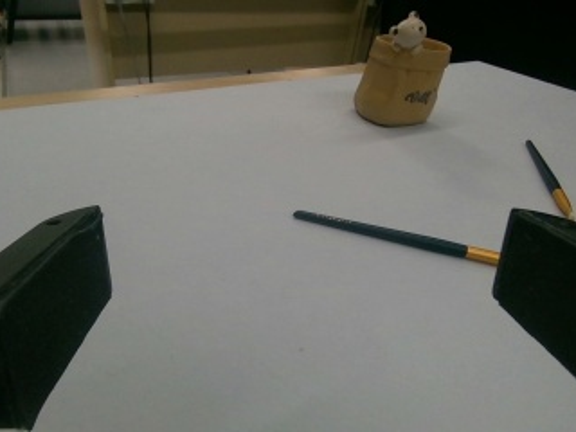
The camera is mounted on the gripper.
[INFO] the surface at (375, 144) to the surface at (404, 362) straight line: 239mm
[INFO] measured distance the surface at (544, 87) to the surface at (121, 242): 634mm
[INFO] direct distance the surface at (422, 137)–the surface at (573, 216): 148mm
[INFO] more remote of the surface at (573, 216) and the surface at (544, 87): The surface at (544, 87)
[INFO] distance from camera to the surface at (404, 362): 184mm
